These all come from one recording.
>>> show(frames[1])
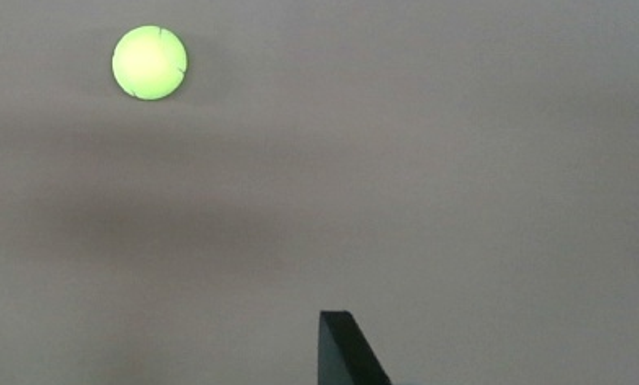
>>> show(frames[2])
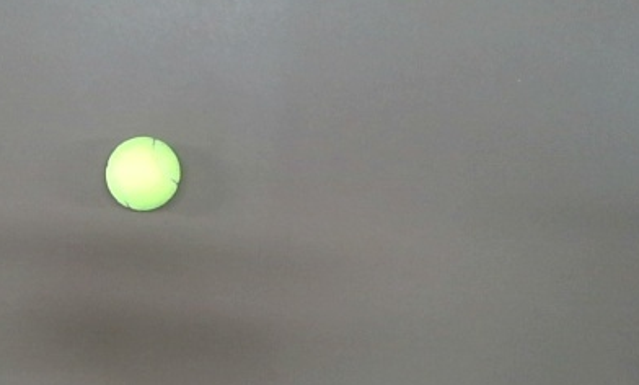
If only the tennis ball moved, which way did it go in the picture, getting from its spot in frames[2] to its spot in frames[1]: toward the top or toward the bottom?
toward the top
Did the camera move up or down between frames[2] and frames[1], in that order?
down
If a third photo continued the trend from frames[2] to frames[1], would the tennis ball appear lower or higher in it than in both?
higher
